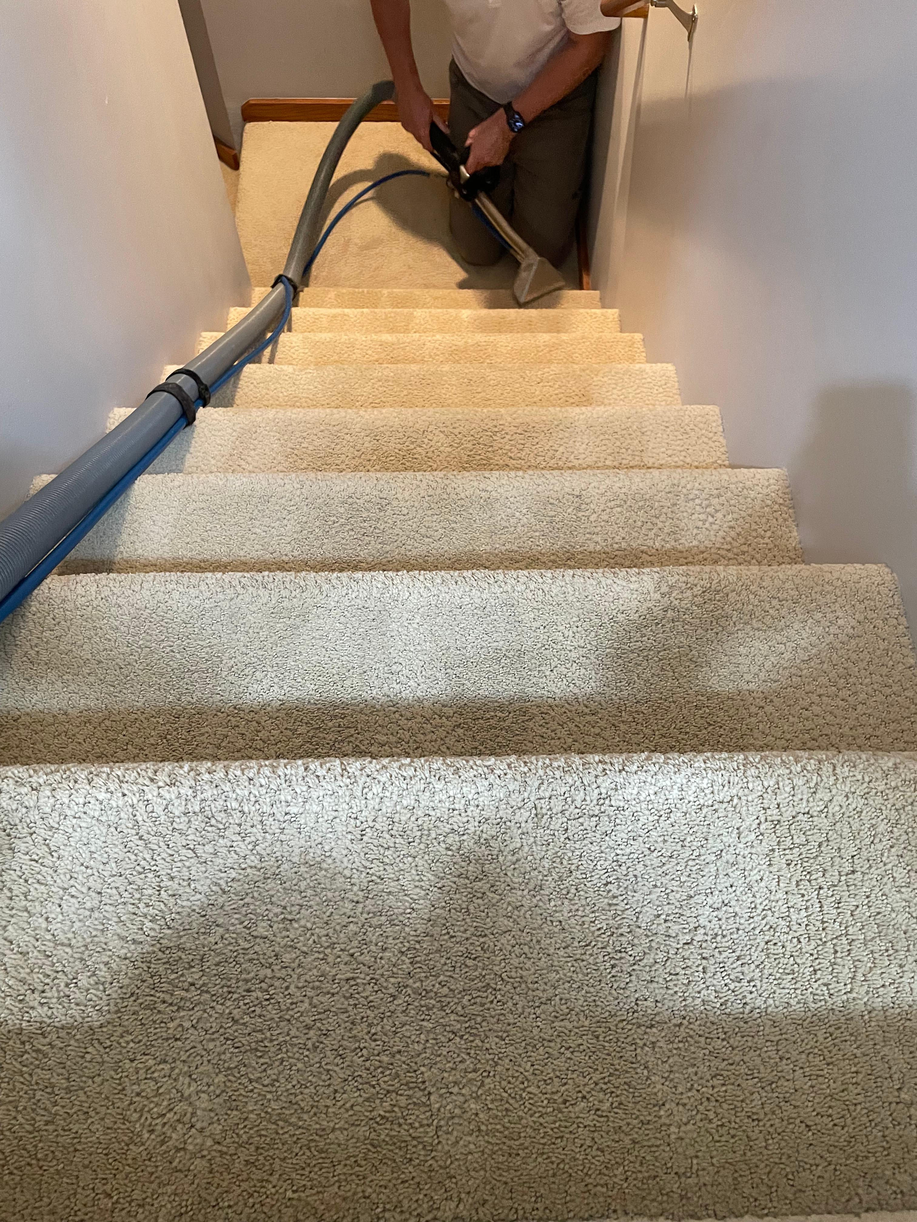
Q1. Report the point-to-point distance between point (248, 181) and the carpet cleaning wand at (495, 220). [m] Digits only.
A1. 0.93

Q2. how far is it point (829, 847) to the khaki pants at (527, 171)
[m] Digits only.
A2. 2.09

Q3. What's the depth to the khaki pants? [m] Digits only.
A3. 2.50

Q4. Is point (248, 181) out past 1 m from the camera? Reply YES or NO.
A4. YES

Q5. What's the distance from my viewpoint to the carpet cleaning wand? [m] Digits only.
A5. 2.49

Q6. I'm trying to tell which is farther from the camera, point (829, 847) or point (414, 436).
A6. point (414, 436)

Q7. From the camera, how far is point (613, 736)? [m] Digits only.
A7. 1.07

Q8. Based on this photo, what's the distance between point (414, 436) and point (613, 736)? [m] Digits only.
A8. 0.65

